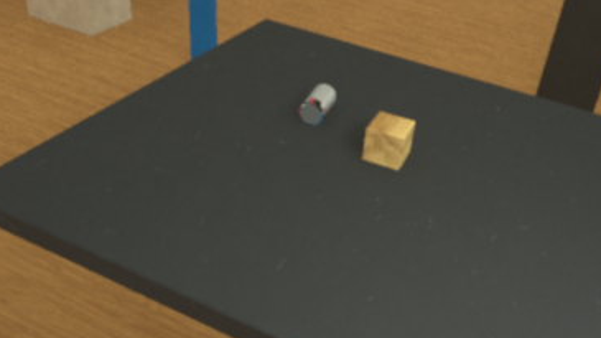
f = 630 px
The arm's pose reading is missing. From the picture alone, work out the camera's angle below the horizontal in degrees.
35°.
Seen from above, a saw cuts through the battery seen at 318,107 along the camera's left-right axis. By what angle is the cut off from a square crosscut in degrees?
18°.
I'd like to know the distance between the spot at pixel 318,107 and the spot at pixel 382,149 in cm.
11 centimeters.
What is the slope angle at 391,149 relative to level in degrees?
90°.
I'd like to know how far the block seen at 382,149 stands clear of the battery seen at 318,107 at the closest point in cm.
8 centimeters.
